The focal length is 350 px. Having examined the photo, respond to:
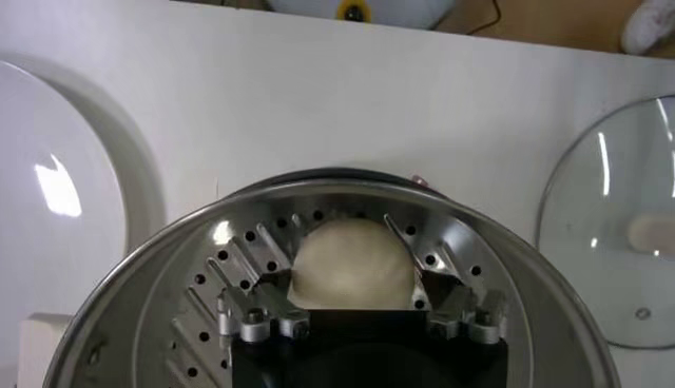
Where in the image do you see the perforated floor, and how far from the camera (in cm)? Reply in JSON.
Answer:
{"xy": [201, 315], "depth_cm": 23.8}

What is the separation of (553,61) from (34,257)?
600 millimetres

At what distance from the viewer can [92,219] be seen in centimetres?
36.4

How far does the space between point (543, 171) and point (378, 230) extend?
25.3 centimetres

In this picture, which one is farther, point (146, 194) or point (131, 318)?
point (146, 194)

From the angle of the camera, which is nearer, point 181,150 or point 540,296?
point 540,296

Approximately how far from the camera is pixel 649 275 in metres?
0.403

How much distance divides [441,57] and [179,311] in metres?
0.339

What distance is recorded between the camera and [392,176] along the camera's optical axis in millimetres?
163

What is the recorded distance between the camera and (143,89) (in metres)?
0.360

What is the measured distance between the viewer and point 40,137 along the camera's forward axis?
0.356 meters

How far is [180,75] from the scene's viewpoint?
359mm

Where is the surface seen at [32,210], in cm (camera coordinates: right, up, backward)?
(-33.0, -1.3, -37.0)

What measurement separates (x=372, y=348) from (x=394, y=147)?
10.58 inches

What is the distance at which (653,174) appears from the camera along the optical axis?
0.387 meters

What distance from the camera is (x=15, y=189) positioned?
14.41 inches

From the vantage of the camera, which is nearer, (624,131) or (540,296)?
(540,296)

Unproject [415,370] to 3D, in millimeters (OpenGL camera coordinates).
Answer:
(27, -63, -127)
